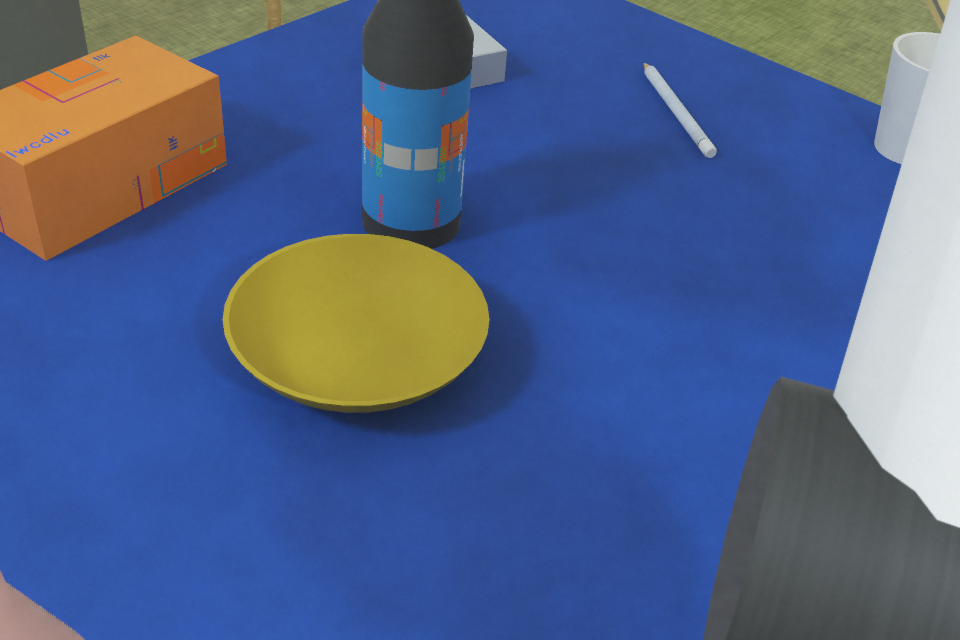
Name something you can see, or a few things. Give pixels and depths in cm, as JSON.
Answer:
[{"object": "box", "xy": [103, 142], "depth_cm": 61.3}]

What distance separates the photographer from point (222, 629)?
1.465 feet

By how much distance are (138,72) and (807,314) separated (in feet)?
1.39

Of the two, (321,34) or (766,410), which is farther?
(321,34)

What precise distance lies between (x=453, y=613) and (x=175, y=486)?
0.14m

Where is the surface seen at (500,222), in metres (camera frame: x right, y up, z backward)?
(0.013, 0.061, -0.680)

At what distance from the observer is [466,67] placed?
0.59 meters

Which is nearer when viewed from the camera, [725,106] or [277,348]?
[277,348]

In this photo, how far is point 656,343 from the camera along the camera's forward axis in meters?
0.60

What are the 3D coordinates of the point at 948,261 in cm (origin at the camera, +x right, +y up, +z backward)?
(10.3, 1.3, -23.9)

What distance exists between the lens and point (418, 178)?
617 mm

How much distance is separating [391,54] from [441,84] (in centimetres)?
3.1

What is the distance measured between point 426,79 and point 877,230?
1.050ft

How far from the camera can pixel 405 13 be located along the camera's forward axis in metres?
0.56

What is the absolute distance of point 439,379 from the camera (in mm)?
547

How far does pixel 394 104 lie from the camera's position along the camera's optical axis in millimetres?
588

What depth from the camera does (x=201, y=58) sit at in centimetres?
81.2

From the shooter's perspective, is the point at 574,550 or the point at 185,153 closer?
the point at 574,550
